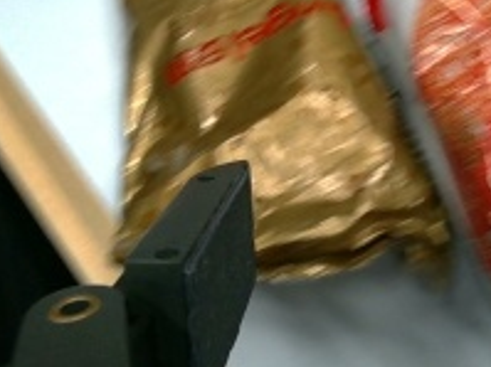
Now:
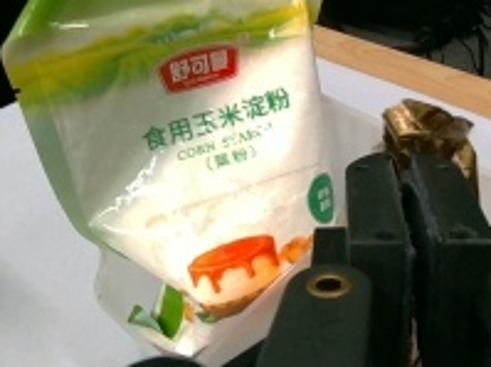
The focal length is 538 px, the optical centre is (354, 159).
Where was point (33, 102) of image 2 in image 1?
out of view
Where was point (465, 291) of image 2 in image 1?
on the gripper
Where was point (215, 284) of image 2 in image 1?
out of view
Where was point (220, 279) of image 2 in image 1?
out of view
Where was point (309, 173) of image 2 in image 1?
out of view
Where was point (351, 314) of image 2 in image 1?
on the gripper
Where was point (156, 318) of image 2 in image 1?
out of view
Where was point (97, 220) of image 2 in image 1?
out of view
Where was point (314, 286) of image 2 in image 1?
on the gripper
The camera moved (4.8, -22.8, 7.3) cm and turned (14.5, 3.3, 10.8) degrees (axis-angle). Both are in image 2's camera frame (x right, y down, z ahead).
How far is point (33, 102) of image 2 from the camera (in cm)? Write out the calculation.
In image 1: out of view, so can't triangulate
Depth ≈ 20.8 cm
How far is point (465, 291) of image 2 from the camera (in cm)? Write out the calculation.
In image 1: it moves with the camera, so can't triangulate
Depth ≈ 7.7 cm
